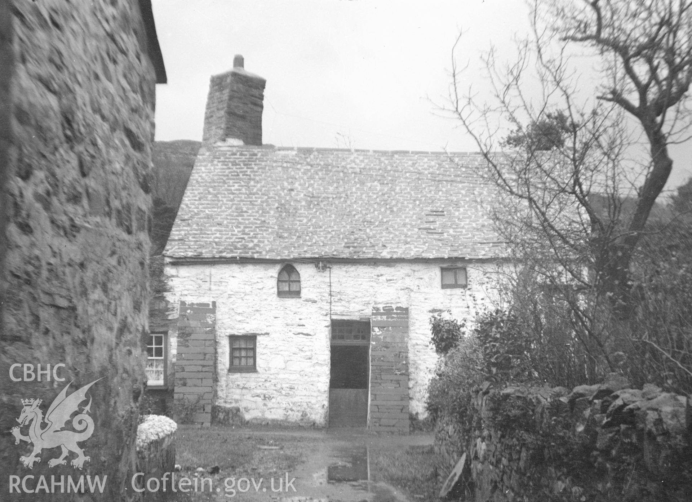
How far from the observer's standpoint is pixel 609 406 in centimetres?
400

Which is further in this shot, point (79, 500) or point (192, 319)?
point (192, 319)

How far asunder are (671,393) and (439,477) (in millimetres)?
5362

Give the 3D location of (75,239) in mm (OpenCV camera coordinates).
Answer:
(-1523, -65, 3307)

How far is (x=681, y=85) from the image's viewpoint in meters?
5.63

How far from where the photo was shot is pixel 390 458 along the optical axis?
399 inches

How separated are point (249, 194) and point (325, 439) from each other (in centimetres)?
739

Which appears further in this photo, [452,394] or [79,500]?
[452,394]

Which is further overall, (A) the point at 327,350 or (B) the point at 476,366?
(A) the point at 327,350

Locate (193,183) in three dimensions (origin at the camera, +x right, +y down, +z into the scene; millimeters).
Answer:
(-4526, -2004, 17391)

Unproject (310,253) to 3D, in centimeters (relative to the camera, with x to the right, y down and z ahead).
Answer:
(-96, 7, 1566)

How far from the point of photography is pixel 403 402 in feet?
49.2

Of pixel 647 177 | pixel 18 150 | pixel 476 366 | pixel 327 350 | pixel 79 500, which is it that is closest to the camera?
pixel 18 150

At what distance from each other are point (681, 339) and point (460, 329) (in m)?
10.6

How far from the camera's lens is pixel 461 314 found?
15.4 metres

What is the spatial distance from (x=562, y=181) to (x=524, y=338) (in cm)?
168

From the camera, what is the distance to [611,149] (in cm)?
547

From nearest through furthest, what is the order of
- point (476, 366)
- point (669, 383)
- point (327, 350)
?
point (669, 383) → point (476, 366) → point (327, 350)

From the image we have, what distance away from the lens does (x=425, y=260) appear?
15.5 metres

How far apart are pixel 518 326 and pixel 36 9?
5.53 metres

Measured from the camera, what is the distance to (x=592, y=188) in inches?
234

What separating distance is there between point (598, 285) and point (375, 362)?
10193mm

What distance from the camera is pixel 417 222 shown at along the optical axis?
16.4 m
